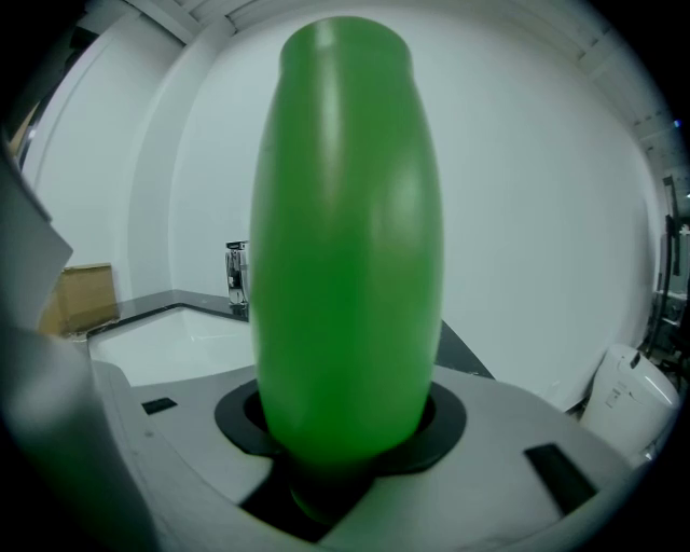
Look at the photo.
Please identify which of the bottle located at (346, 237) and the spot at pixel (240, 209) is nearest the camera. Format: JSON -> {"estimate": "bottle located at (346, 237)"}
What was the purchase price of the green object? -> The price of the green object cannot be determined from the image.
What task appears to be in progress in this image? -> A gripper appears to be grasping or handling a green object.
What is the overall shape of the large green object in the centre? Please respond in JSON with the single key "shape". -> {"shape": "roughly cylindrical"}
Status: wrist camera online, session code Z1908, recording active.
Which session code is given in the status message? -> The session code given in the status message is Z1908.
